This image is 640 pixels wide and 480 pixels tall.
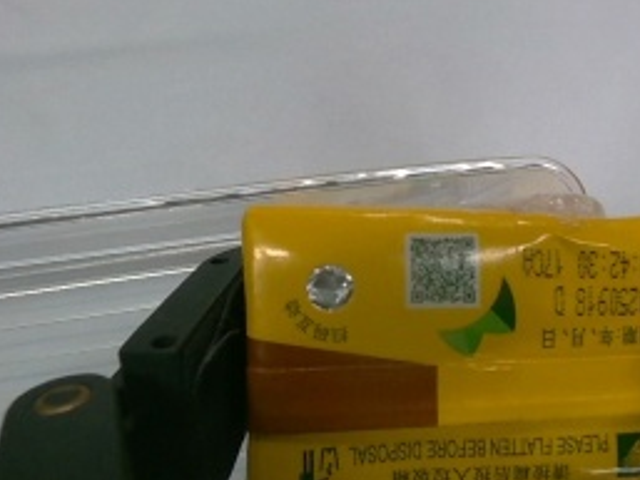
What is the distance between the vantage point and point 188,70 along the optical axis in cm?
18.2

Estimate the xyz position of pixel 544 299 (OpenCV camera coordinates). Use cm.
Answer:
(3.0, 0.8, 6.9)

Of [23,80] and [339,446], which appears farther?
[23,80]

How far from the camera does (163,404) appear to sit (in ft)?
0.224

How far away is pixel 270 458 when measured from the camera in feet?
0.250

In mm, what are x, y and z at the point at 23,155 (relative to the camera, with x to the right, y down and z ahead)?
(-90, -26, 179)

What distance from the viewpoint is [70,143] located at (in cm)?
18.0

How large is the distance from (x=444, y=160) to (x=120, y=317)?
0.383ft

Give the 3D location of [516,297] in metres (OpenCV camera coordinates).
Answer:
(0.026, 0.008, 0.070)

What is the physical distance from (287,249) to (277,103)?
0.392 feet

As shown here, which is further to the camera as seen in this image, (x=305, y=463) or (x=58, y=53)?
(x=58, y=53)

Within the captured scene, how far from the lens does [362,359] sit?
73 millimetres

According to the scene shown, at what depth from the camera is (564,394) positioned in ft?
0.231

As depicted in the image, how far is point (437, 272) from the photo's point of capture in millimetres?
70

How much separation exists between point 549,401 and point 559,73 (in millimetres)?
153

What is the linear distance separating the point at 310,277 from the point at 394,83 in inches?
5.08

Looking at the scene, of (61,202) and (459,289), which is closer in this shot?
(459,289)

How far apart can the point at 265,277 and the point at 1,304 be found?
137 mm

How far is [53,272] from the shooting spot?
0.584ft

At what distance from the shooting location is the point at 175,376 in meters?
0.067

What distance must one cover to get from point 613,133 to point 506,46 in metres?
0.051
